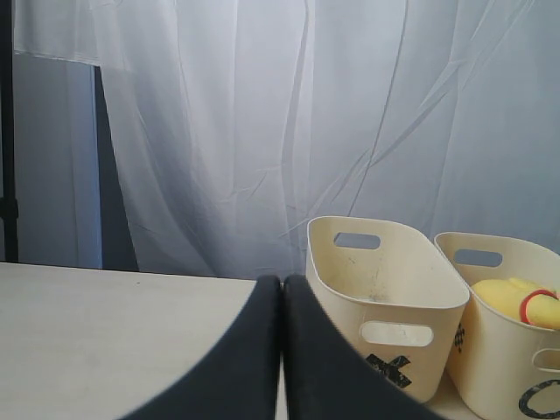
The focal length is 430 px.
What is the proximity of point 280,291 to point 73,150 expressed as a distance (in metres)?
1.020

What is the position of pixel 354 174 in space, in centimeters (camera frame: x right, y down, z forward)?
(14.6, -3.1, 83.0)

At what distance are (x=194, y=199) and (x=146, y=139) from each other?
0.158 meters

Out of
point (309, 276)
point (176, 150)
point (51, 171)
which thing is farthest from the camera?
point (51, 171)

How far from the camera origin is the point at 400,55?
75.0 cm

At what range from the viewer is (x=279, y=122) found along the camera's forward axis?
80.6cm

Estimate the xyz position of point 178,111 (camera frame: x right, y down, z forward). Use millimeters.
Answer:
(-194, -153, 838)

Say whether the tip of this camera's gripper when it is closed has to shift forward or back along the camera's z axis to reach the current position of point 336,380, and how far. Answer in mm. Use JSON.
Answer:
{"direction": "back", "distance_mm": 50}

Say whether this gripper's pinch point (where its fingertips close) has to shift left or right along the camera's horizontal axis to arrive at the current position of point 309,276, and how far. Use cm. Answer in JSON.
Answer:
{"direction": "right", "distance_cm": 3.7}

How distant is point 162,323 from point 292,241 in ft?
1.146

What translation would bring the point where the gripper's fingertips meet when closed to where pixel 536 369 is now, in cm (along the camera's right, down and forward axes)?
(27.9, 16.3, 35.3)

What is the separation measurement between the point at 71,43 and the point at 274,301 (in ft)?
2.863

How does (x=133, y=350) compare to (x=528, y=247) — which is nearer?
(x=133, y=350)

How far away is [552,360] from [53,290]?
67.5 cm

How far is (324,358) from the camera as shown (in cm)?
7.6

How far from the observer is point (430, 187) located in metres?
0.834

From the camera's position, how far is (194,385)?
0.067m

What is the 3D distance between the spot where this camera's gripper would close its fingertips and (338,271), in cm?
59.4

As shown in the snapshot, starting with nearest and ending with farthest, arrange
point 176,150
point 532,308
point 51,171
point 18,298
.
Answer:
point 532,308 < point 18,298 < point 176,150 < point 51,171

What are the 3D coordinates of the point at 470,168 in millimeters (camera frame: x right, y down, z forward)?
(360, -41, 817)

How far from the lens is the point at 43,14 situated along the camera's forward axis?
0.787 metres

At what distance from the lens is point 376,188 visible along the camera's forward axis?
0.839 m

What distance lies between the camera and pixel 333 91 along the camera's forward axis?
2.546 feet

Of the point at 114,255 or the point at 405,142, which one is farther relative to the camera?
the point at 114,255

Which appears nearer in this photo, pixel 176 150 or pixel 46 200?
pixel 176 150

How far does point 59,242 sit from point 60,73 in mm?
429

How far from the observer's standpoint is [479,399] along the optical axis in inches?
19.97
